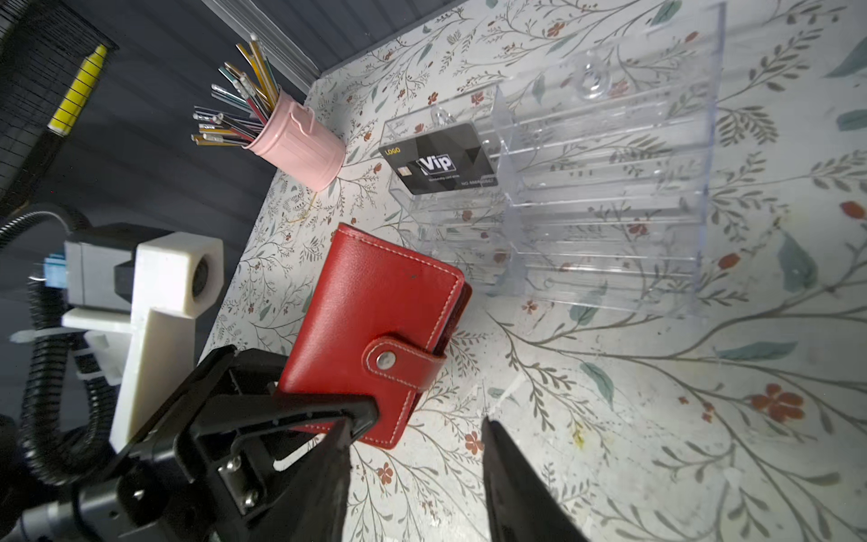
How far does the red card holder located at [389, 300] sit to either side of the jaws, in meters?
left by 0.016 m
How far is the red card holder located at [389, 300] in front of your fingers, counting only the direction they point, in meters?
approx. 0.061 m
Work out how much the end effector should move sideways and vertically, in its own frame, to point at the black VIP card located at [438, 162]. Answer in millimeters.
right by 12 mm / up by 51 mm
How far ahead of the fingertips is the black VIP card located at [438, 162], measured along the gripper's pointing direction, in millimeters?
approx. 176 mm
